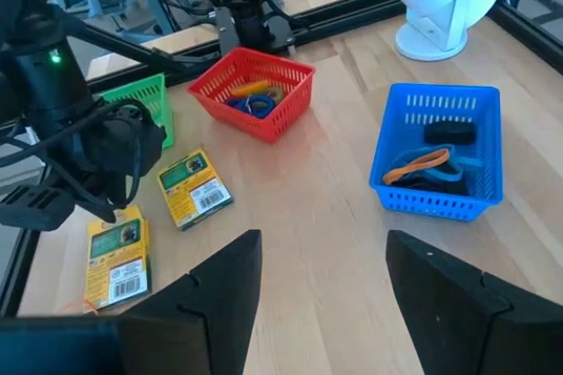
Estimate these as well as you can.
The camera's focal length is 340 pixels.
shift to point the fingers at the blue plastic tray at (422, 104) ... 5 inches to the right / 0 inches up
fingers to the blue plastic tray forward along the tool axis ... 12 inches
